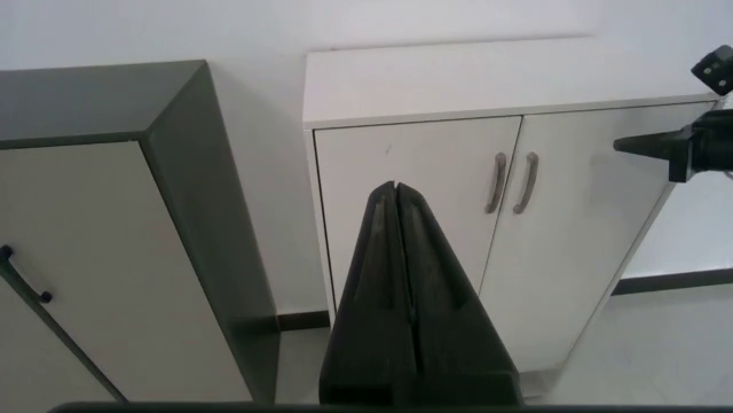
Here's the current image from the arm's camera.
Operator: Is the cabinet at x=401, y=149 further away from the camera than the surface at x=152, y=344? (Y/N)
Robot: N
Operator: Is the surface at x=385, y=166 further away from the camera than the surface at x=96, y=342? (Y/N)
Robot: N
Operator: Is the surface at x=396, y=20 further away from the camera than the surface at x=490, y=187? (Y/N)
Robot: Y
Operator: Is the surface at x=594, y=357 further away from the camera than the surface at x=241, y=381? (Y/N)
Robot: Y
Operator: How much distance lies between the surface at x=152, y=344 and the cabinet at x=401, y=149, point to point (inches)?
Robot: 25.0
